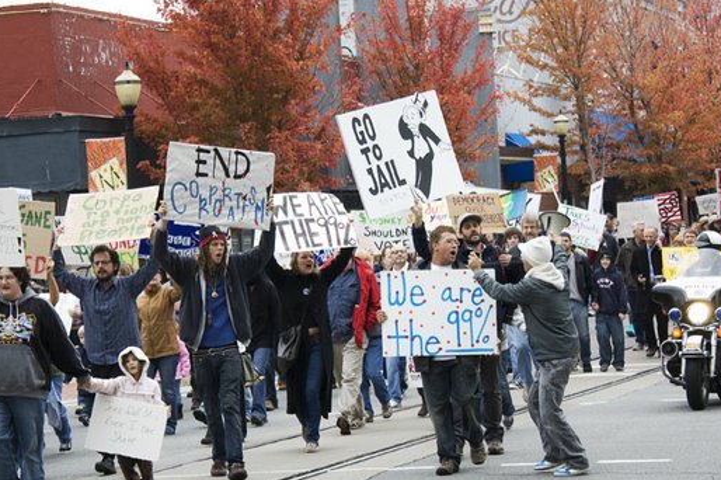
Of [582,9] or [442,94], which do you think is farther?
[582,9]

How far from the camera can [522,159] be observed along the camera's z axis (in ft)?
174

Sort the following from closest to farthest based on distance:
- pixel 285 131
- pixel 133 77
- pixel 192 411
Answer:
pixel 192 411
pixel 133 77
pixel 285 131

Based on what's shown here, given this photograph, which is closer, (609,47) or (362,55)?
(362,55)

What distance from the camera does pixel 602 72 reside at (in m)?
52.7

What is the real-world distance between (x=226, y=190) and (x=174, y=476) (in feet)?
7.67

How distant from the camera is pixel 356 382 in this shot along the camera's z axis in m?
17.1

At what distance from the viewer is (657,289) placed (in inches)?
733

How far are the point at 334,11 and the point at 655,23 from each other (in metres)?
21.0

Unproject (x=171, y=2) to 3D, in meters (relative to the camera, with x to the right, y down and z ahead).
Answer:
(-3.58, -4.51, 33.03)

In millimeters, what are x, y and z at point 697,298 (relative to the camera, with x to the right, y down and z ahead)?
(3498, 606, 18236)

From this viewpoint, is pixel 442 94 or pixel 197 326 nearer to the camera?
pixel 197 326

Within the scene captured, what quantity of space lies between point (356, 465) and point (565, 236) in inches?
331

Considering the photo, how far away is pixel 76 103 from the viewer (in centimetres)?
3429

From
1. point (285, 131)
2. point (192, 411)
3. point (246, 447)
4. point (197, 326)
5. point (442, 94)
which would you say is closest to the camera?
point (197, 326)

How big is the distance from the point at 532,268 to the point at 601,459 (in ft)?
5.47

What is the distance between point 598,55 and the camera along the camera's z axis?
50.9 meters

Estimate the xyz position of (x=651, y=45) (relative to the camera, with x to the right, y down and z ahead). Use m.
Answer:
(9.04, -6.04, 54.75)

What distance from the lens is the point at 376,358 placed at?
17.9 m

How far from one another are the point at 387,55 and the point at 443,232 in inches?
1084

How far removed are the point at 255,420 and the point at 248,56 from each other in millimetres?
15292

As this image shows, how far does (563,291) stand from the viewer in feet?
43.0

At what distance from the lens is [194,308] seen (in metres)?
13.3
